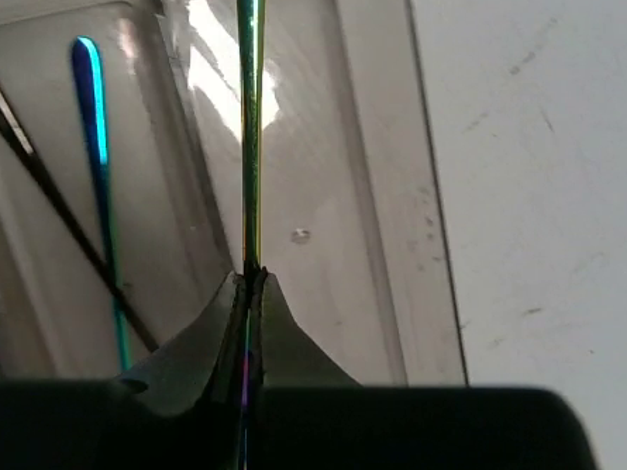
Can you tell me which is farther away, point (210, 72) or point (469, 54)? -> point (469, 54)
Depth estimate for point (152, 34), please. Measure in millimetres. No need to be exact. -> 209
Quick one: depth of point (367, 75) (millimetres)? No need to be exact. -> 239
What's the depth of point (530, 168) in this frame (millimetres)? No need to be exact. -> 276
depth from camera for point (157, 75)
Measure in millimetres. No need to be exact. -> 213
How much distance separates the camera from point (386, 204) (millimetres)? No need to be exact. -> 257
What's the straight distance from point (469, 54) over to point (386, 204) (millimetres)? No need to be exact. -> 77
